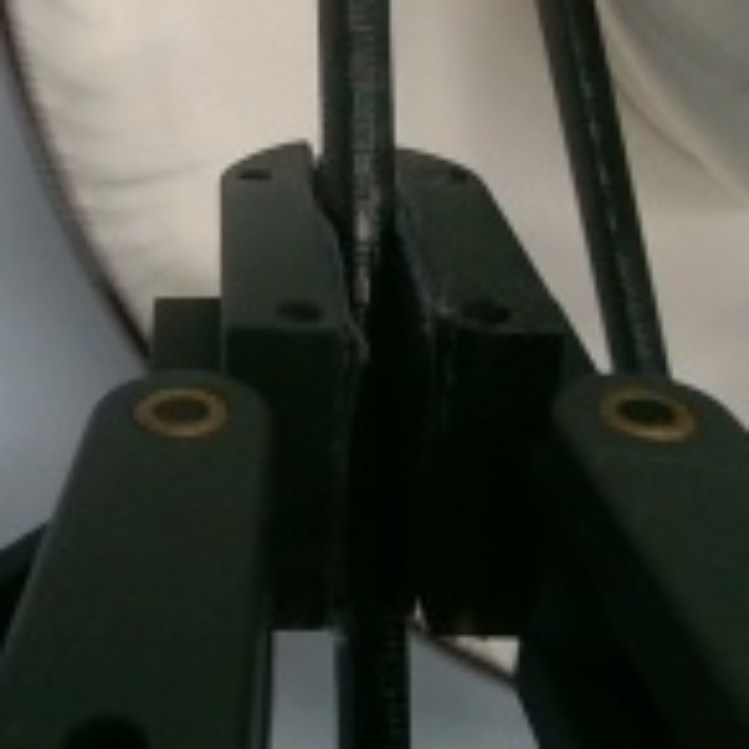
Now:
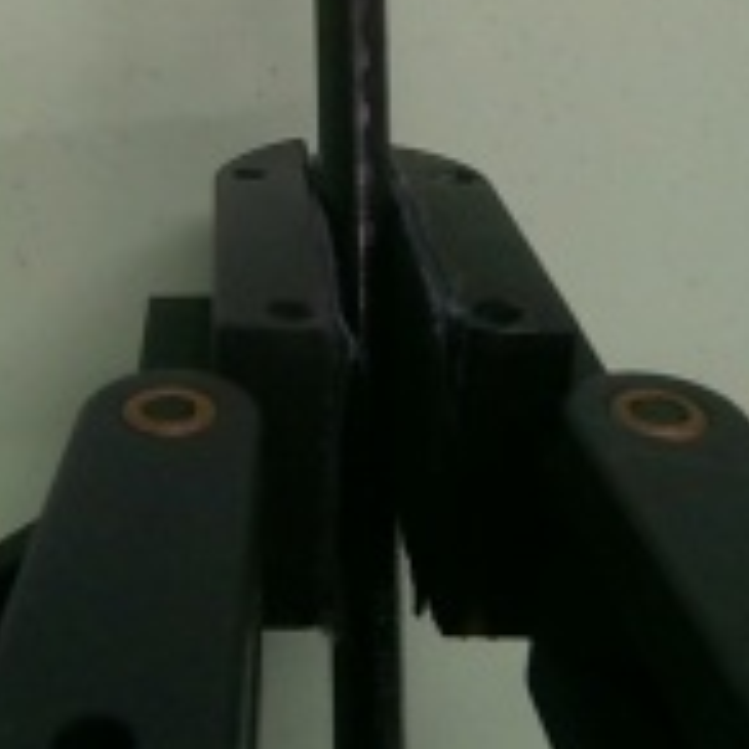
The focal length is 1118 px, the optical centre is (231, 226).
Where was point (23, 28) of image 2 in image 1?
out of view
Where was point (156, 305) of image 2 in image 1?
on the gripper
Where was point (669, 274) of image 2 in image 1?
out of view
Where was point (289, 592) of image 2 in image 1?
on the gripper
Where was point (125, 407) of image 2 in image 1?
on the gripper
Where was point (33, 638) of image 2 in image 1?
on the gripper
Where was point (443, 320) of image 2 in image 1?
on the gripper
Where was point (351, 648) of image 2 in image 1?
on the gripper
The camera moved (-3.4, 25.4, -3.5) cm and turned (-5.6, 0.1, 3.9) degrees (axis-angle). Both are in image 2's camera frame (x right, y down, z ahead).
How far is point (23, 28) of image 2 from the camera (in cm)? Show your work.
Match in image 1: out of view, so can't triangulate
Depth by eye: about 10.5 cm
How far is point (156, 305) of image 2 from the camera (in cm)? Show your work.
Match in image 1: it moves with the camera, so can't triangulate
Depth by eye: about 9.7 cm
